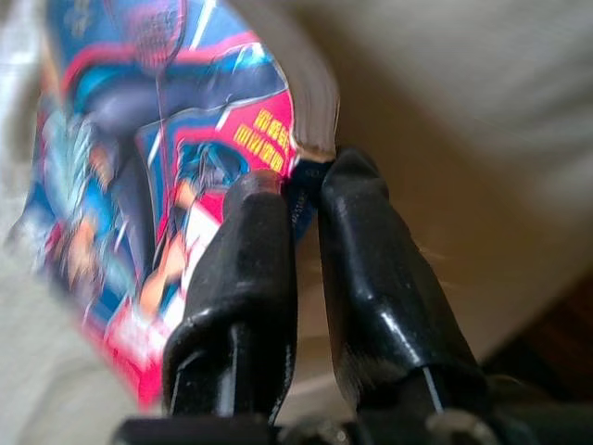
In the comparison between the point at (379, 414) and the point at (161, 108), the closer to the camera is the point at (379, 414).
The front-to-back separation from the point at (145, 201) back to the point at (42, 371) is 8 cm.
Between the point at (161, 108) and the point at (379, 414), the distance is 13 cm.
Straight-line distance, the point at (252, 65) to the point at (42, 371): 25 cm.
